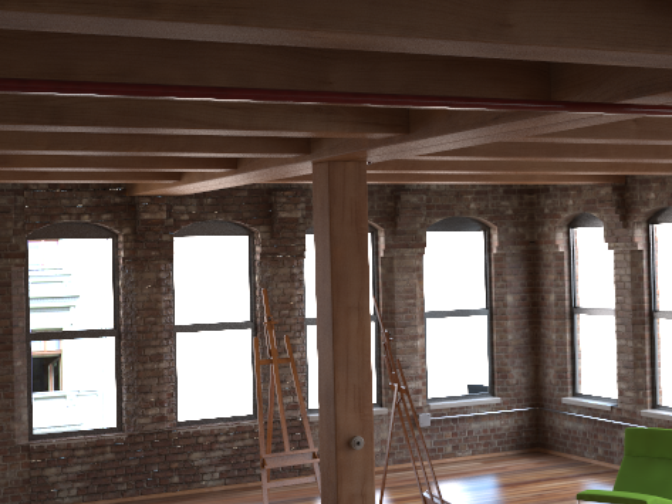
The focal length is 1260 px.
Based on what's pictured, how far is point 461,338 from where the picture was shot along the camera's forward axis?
14.8 m

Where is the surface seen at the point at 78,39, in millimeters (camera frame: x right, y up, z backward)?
(-997, 833, -5023)

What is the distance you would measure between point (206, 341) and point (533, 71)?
8.18m

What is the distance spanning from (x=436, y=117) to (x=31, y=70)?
2651mm

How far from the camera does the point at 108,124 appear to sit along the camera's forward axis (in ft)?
21.5

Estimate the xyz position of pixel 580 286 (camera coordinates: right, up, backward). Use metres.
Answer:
(2.84, -0.40, -14.48)

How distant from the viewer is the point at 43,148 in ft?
25.9

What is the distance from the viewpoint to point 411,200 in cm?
1411

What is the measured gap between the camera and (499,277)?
14870mm

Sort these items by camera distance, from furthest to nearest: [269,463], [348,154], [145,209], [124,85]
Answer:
[145,209], [269,463], [348,154], [124,85]

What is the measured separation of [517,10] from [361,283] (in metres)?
4.75

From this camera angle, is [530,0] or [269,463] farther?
[269,463]

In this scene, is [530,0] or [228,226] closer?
[530,0]

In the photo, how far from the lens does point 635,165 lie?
11.5 m

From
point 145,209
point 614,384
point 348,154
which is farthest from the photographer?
point 614,384

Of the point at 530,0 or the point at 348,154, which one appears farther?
the point at 348,154

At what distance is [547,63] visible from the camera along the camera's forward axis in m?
5.91

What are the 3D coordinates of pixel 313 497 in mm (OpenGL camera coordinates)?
(-219, -2466, -12739)

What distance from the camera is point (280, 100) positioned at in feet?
15.3

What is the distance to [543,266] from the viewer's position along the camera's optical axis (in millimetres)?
14842

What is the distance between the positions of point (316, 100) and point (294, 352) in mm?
9190

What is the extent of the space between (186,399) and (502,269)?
4041 millimetres

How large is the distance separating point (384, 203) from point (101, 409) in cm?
378
